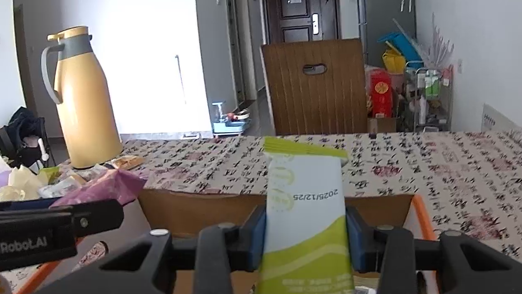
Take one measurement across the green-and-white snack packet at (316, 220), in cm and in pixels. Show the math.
Physical size ≈ 3.0 cm
Endpoints: (266, 217), (346, 222)
Size in the image = √((346 − 266)² + (222 − 217)²) = 80 px
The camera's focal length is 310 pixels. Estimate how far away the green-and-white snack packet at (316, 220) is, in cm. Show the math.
Distance = focal length × physical size / size in the image = 310 × 3.0 / 80 = 11.6 cm
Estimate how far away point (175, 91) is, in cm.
273.4
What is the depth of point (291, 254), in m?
0.10
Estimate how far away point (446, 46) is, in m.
1.91
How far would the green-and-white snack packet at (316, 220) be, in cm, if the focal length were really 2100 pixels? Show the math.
Distance = focal length × physical size / size in the image = 2100 × 3.0 / 80 = 78.8 cm
